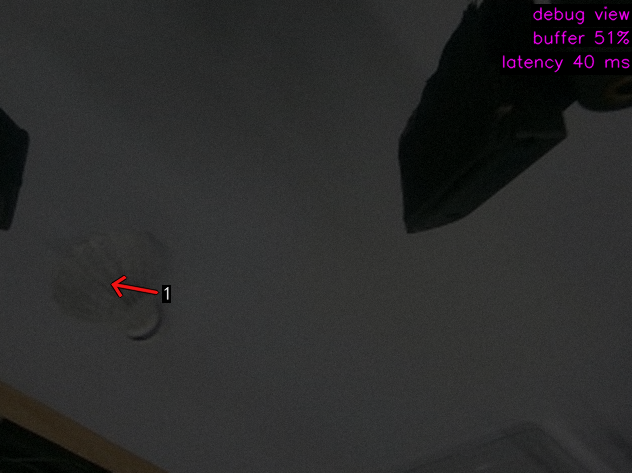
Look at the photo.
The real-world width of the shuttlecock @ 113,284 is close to 6.8 cm.
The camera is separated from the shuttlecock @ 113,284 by 28.5 cm.
